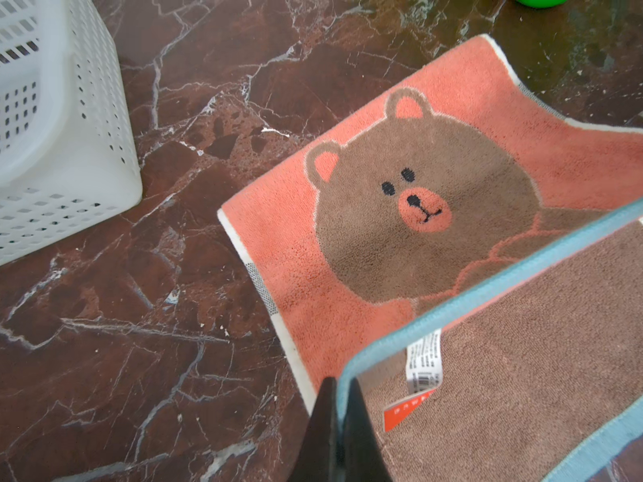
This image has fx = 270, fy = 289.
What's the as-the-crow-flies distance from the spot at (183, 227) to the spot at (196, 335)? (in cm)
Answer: about 8.4 cm
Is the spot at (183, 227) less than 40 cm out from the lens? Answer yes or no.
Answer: yes
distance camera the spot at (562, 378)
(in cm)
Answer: about 16.3 cm
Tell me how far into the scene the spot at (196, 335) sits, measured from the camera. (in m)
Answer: about 0.211 m
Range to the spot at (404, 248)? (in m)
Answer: about 0.194 m
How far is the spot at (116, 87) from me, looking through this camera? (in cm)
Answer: about 25.9 cm
